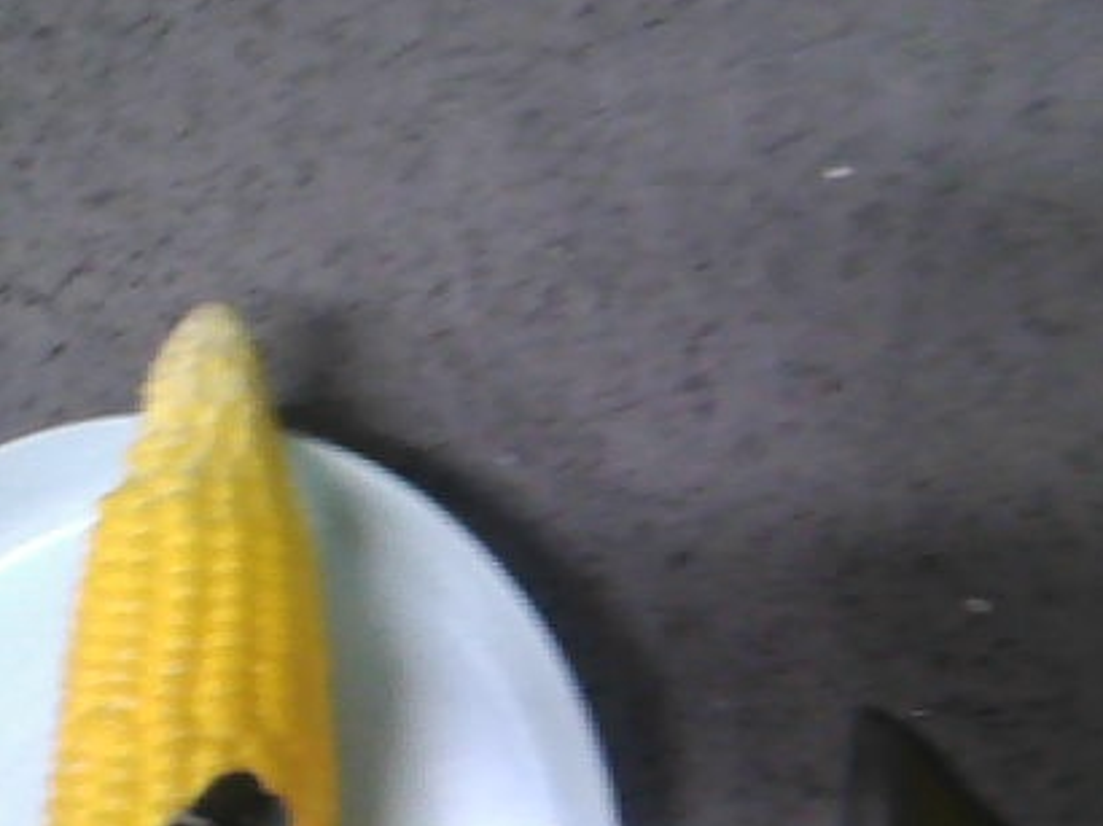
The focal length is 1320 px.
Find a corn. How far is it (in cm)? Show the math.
Pixel: (195, 663)
Edge pixels: (60, 739), (332, 739)
Apparent span = 332 - 60 = 272 px
Actual span ≈ 4.1 cm
Depth = focal length * actual span / apparent span = 1320 * 4.1 / 272 = 19.9 cm
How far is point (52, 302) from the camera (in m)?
0.271
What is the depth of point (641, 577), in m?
0.240
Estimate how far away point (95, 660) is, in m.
0.204
